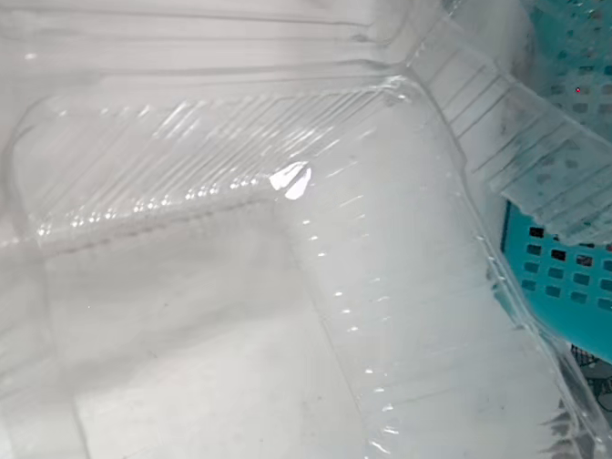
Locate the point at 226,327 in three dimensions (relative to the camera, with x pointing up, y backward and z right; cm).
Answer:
(-3.2, -22.4, -2.9)

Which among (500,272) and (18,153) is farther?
(500,272)

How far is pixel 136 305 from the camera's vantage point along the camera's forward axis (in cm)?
18.3

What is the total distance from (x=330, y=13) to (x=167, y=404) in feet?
0.494

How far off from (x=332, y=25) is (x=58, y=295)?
0.153m

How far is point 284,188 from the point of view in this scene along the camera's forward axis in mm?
243

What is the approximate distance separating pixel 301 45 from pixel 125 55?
3.53 inches

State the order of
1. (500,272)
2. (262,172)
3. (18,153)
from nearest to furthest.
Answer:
(18,153), (262,172), (500,272)

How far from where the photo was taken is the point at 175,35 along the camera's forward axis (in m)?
0.177

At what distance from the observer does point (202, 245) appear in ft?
0.673

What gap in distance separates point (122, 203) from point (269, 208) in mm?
75

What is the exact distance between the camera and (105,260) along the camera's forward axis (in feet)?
0.552

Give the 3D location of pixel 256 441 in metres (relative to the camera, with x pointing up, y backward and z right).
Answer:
(-0.076, -0.254, -0.021)

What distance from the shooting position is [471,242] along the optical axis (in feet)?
1.408

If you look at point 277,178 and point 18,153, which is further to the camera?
point 277,178

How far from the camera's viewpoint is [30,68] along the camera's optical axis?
136 mm

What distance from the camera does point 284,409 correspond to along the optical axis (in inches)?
10.59

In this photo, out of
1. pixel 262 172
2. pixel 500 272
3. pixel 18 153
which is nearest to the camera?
pixel 18 153

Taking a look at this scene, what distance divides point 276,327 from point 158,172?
0.093m

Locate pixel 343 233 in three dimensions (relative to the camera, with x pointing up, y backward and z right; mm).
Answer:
(-1, -288, 13)

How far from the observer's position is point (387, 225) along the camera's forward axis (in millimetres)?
325

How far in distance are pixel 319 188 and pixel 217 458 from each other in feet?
0.345
